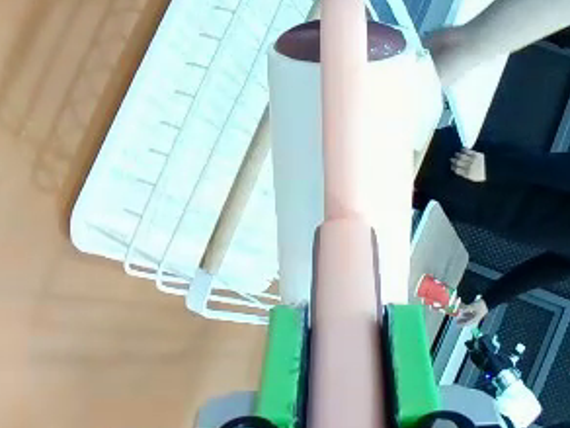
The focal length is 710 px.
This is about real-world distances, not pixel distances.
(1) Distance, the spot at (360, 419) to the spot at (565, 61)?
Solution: Roughly 196 inches
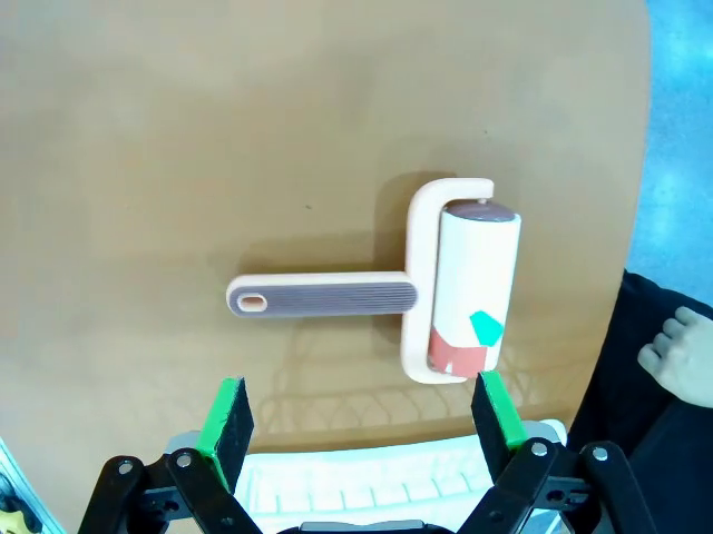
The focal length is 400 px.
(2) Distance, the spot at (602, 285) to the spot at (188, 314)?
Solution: Roughly 13 inches
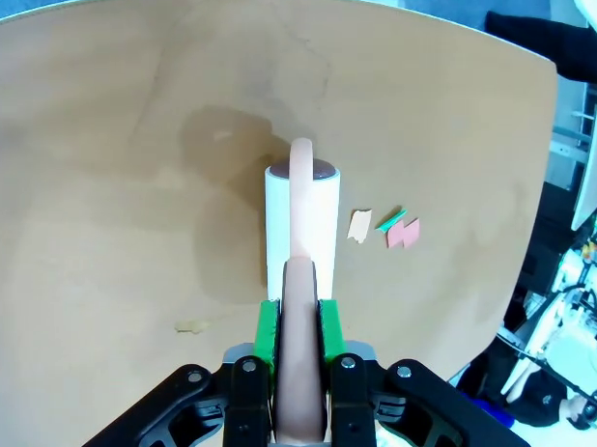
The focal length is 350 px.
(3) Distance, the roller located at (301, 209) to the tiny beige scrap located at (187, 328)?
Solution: Roughly 6 inches
